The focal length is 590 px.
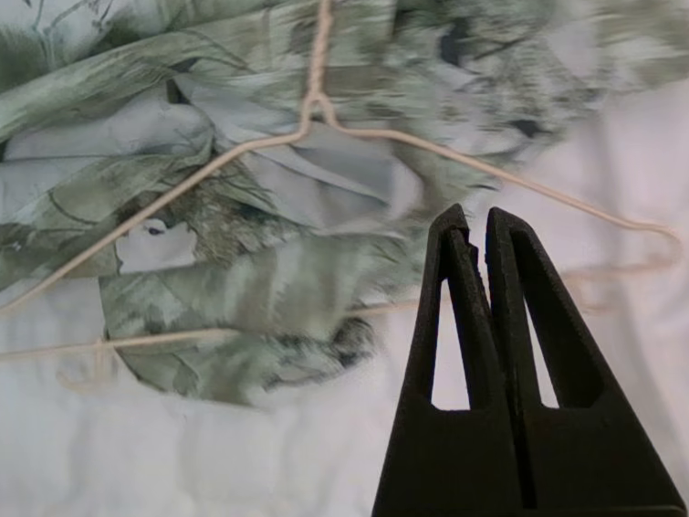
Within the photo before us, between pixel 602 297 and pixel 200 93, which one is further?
pixel 602 297

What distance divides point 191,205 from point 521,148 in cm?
17.3

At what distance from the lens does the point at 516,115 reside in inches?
11.27

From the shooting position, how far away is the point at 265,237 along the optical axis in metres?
0.305

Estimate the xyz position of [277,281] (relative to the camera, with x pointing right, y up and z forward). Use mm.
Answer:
(-33, -12, 313)

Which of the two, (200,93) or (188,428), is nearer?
(200,93)

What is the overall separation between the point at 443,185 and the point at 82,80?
0.550ft

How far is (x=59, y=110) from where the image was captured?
0.275 meters

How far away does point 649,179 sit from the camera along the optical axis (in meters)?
0.327

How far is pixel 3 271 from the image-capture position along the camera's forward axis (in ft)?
1.057

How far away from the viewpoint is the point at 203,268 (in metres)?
0.320

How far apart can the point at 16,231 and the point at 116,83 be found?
93mm

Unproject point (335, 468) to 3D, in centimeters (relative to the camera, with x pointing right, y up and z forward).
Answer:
(-0.4, -12.9, 36.9)

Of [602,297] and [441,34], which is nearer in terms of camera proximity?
[441,34]

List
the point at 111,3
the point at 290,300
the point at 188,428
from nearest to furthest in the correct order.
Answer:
the point at 111,3, the point at 290,300, the point at 188,428

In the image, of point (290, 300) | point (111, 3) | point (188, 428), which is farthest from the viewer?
point (188, 428)

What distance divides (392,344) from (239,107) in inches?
6.32

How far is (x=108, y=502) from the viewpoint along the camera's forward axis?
37.7cm

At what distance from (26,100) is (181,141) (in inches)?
2.53

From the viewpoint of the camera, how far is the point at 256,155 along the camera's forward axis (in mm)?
298

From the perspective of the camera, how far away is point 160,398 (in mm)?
367

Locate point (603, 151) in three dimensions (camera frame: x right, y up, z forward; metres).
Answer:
(0.152, 0.063, 0.324)

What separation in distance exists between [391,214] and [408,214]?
0.034 ft
